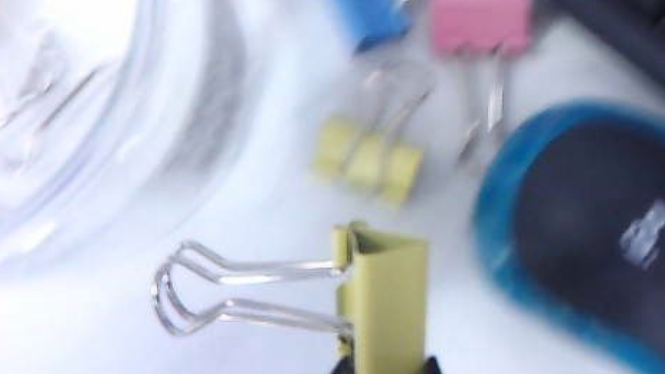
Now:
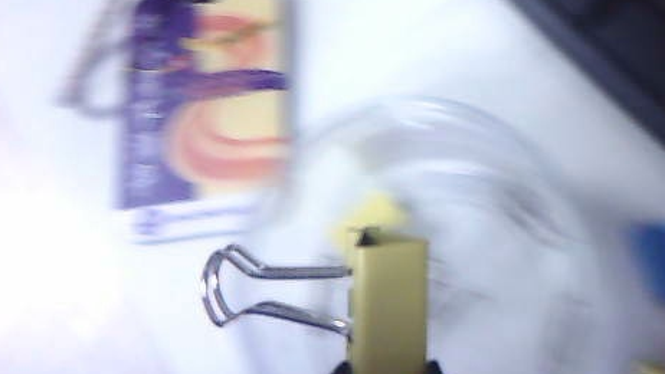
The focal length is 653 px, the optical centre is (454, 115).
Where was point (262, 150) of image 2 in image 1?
out of view
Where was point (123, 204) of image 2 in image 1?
out of view
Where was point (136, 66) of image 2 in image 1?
out of view
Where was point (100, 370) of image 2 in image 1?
out of view
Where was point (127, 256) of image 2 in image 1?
out of view
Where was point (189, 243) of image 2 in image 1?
out of view
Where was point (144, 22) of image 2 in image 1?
out of view
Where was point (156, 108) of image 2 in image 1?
out of view
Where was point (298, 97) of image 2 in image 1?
out of view
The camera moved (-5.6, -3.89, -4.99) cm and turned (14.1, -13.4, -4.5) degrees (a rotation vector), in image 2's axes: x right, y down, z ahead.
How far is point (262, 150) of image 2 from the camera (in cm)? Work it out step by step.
Match in image 1: out of view, so can't triangulate
Estimated depth: about 26.1 cm
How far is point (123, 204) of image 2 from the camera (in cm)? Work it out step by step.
Match in image 1: out of view, so can't triangulate
Estimated depth: about 26.1 cm
